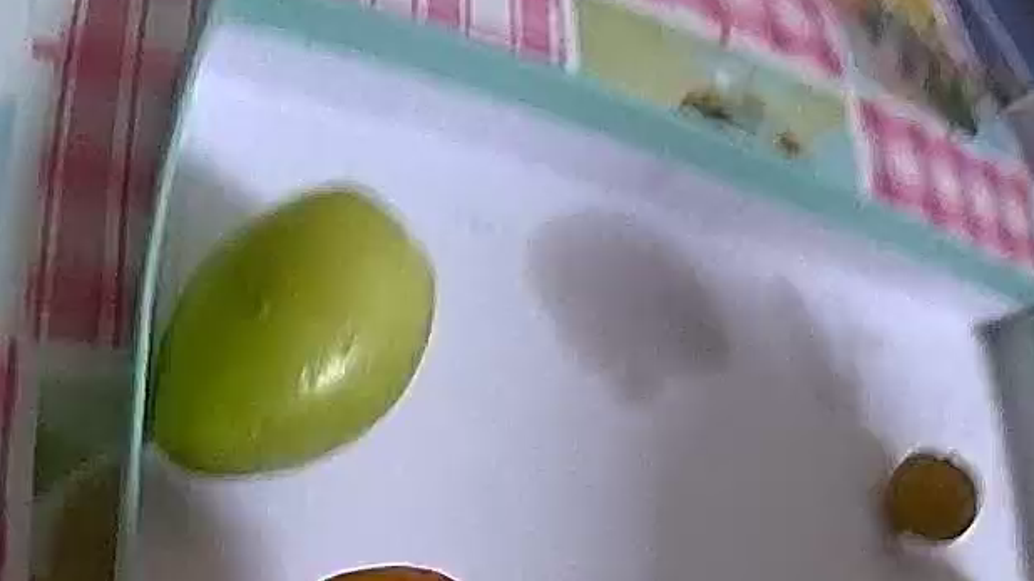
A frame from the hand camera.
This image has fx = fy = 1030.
Would a gripper entering from the left border of the photo reach the green fruit at <293, 330> sooner than one entering from the right border?
[1] yes [2] no
Answer: 1
To put the white tray at <695, 235> dead centre, is aiming the camera a bit more to the left the correct fix?
[1] no [2] yes
Answer: 1
